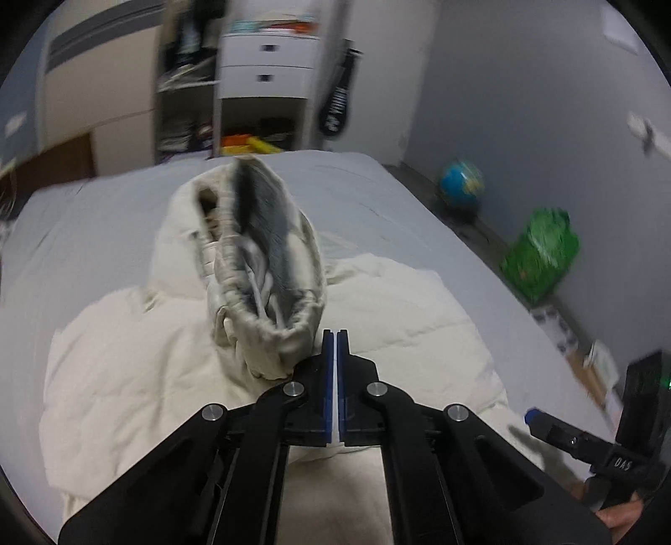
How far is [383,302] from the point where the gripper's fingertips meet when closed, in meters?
0.15

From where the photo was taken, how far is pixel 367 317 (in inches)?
10.08

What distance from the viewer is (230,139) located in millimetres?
1360

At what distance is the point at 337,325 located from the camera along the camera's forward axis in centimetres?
24.7

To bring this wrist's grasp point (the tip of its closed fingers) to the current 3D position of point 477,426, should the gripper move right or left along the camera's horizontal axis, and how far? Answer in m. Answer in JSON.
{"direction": "right", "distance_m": 0.041}

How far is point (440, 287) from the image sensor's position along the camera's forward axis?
0.31 metres

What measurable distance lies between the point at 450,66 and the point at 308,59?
113.0cm

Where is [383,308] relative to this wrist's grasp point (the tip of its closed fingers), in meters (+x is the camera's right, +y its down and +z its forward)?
(0.052, 0.002, 0.137)

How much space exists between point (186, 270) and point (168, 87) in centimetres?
140.6

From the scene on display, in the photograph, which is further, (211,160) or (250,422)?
(211,160)

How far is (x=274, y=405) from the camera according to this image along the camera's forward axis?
68mm

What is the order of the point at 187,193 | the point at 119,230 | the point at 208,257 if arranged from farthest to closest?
1. the point at 119,230
2. the point at 187,193
3. the point at 208,257

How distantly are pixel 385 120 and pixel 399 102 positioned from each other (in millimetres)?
206

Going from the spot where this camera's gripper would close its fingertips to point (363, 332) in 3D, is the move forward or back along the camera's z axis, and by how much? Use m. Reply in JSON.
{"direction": "forward", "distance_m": 0.111}

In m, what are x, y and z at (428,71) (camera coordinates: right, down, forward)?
(0.778, -1.675, 1.537)

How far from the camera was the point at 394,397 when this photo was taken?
0.07 meters

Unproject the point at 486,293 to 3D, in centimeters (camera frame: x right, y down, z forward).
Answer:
(27.2, 3.5, 40.5)

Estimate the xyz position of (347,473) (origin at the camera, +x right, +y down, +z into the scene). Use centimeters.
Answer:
(1.1, 16.4, 16.5)

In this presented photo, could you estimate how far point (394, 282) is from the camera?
0.30m

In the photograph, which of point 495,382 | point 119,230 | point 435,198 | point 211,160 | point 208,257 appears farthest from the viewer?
point 435,198

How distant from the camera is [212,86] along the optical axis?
1.10 metres

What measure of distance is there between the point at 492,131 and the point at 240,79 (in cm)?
150.3

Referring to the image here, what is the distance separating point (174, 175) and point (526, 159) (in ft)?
5.41

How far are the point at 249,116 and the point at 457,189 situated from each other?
58.16 inches

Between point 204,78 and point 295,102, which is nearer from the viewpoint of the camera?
point 204,78

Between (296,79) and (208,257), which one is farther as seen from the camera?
(296,79)

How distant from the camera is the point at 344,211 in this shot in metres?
0.55
